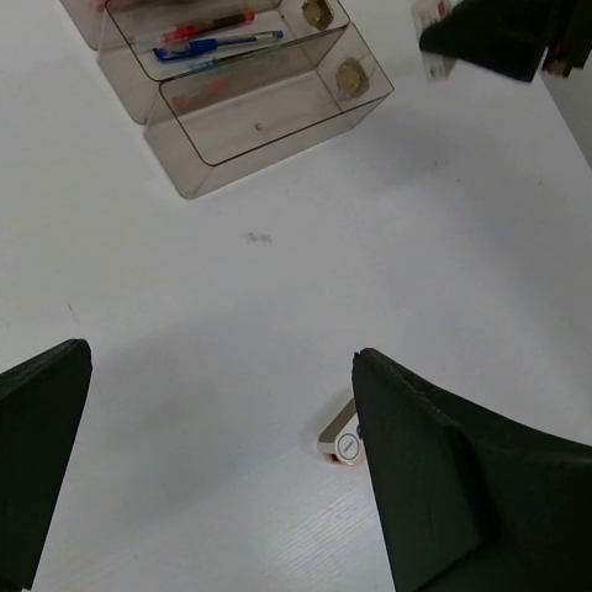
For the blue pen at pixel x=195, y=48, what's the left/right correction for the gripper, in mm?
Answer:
38 mm left
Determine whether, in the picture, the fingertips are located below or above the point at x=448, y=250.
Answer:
below
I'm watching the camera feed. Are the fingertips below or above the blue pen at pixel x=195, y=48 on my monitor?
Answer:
below
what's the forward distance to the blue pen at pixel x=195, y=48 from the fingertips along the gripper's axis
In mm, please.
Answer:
390 mm
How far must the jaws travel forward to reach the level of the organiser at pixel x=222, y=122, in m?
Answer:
0.337 m
